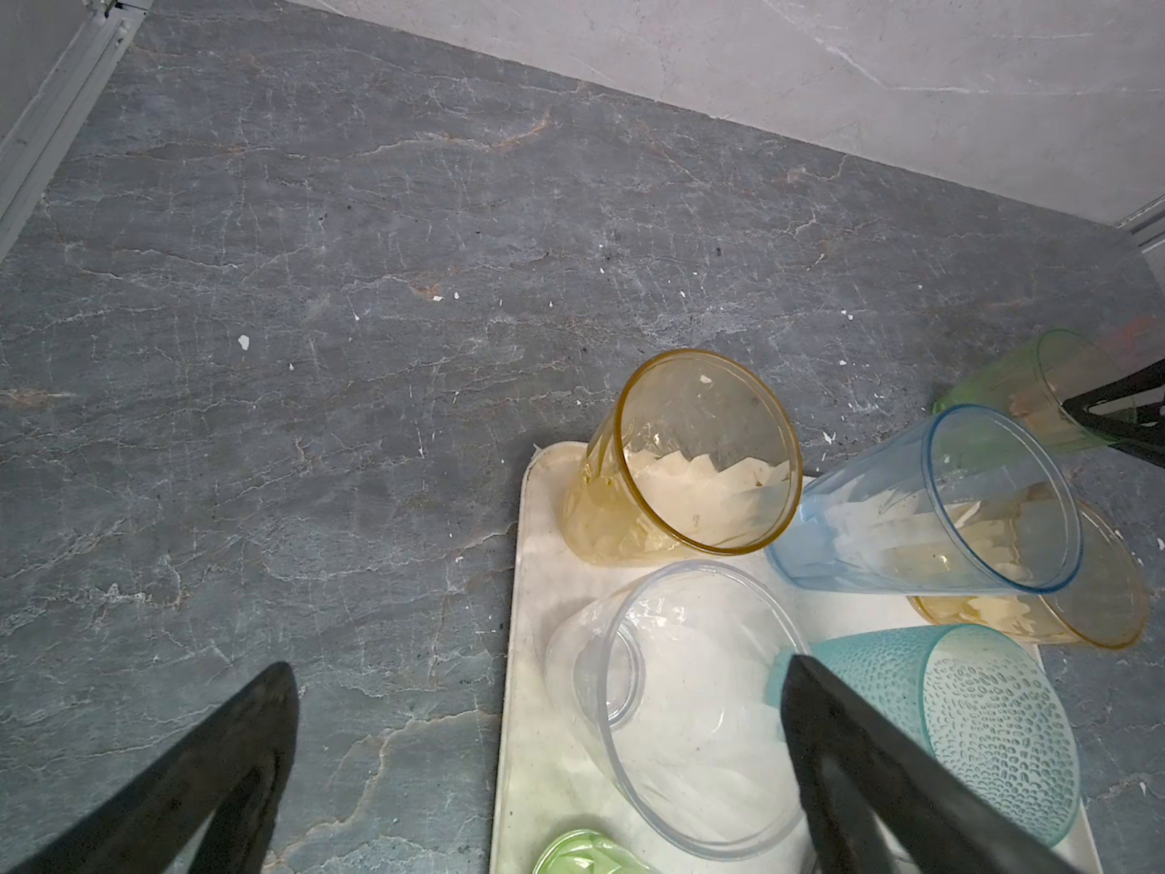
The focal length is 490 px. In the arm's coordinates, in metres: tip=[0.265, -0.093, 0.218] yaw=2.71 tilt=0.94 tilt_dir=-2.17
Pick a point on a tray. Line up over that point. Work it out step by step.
Tray: at (555, 793)
Spot straight below the gripper: (461, 679)
Gap right in the image ~ 0.054 m
Gap up in the image ~ -0.052 m
Image right, in the arm's axes = (cos(yaw), sin(yaw)) = (cos(2.71), sin(2.71)) = (-0.908, 0.418)
Image up, in the arm's axes = (-sin(yaw), cos(yaw)) = (-0.418, -0.908)
Move = gap right * image right + gap up * image up = 0.054 * (-0.908, 0.418) + (-0.052) * (-0.418, -0.908) = (-0.027, 0.070) m
Goal = tip + move = (0.265, -0.093) + (-0.027, 0.070) = (0.238, -0.023) m
Distance to move = sqrt((-0.027)**2 + 0.070**2) = 0.075 m
Lined up to begin with (within 0.02 m)? 0.075 >= 0.02, so no
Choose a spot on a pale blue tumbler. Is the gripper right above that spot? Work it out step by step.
Pale blue tumbler: at (895, 529)
Spot straight below the gripper: (461, 679)
Gap right in the image ~ 0.198 m
Gap up in the image ~ 0.062 m
Image right, in the arm's axes = (cos(yaw), sin(yaw)) = (cos(2.71), sin(2.71)) = (-0.908, 0.418)
Image up, in the arm's axes = (-sin(yaw), cos(yaw)) = (-0.418, -0.908)
Move = gap right * image right + gap up * image up = 0.198 * (-0.908, 0.418) + 0.062 * (-0.418, -0.908) = (-0.206, 0.026) m
Goal = tip + move = (0.265, -0.093) + (-0.206, 0.026) = (0.059, -0.067) m
Distance to move = sqrt((-0.206)**2 + 0.026**2) = 0.208 m
Lined up (within 0.02 m)? 0.208 >= 0.02, so no
